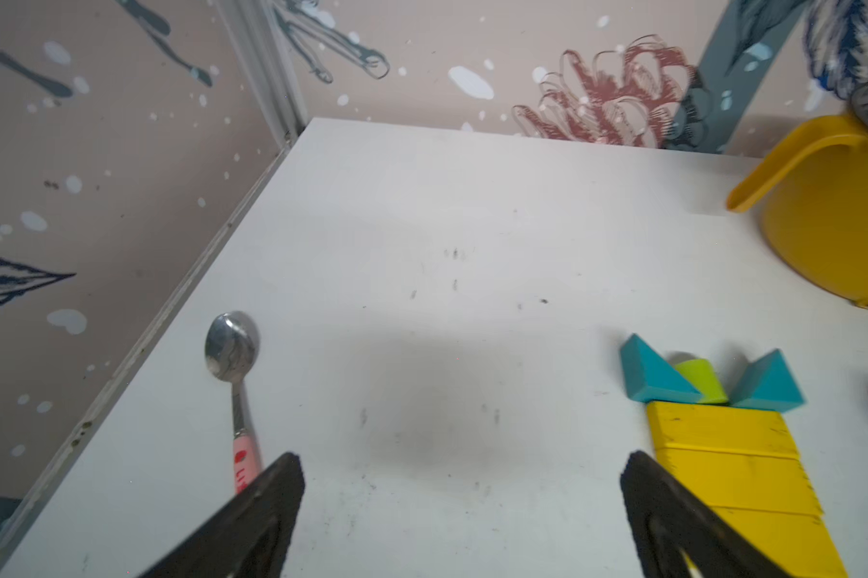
Query: tcp to the spoon at pixel x=232, y=345 along the approach axis, how far
Result: 0.141 m
Query: Which way should I jog the tool to line it up with the spoon at pixel x=232, y=345, left or right?
Result: Left
